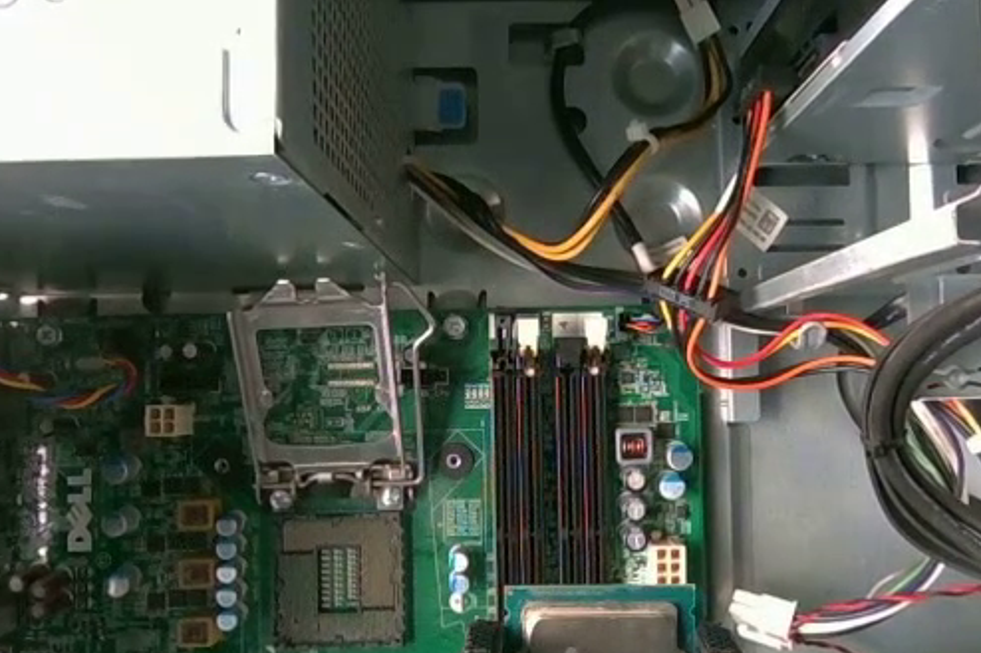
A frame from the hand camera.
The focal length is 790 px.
### Can you estimate how wide the open cpu socket actually is (millimetres)? Return JSON.
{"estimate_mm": 40}

### Estimate depth: the green motherboard. Use millimetres. Return JSON.
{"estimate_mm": 251}

### i need the depth for the open cpu socket
Use millimetres. Return JSON.
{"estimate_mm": 251}

